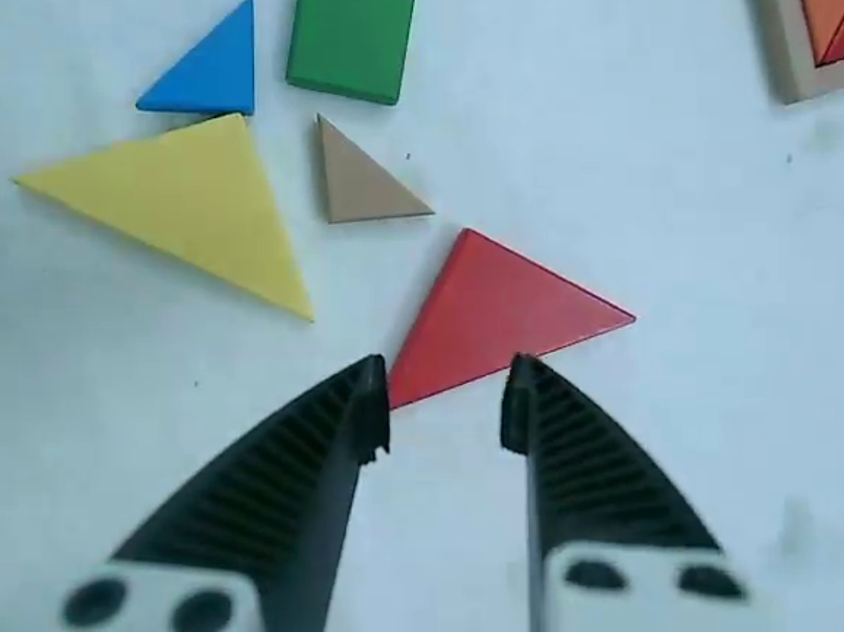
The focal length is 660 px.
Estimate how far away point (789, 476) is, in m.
0.240
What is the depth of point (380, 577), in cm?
22.1
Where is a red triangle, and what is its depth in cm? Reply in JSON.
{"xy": [495, 304], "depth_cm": 21.1}
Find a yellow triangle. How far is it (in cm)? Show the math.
Position in the image: (187, 190)
Opposite edges: (163, 250), (226, 115)
Apparent size = sqrt((226 - 163)**2 + (250 - 115)**2) = 149 px
Actual size ~ 4.4 cm
Depth = focal length * actual size / apparent size = 660 * 4.4 / 149 = 19.5 cm
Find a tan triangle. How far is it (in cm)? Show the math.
Position in the image: (362, 193)
Opposite edges: (329, 219), (376, 164)
Apparent size = sqrt((376 - 329)**2 + (219 - 164)**2) = 72 px
Actual size ~ 2.2 cm
Depth = focal length * actual size / apparent size = 660 * 2.2 / 72 = 20.2 cm
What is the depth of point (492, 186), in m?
0.216
